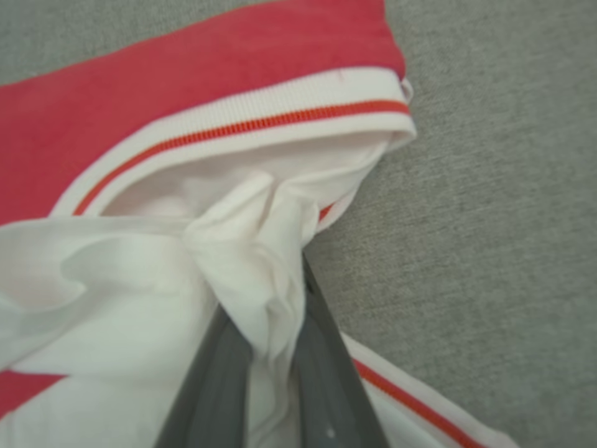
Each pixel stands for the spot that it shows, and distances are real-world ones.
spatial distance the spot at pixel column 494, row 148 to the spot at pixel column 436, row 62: 3 cm
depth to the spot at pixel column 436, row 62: 11 cm
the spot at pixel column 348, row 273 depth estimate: 9 cm
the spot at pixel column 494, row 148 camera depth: 10 cm
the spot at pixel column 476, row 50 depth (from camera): 11 cm
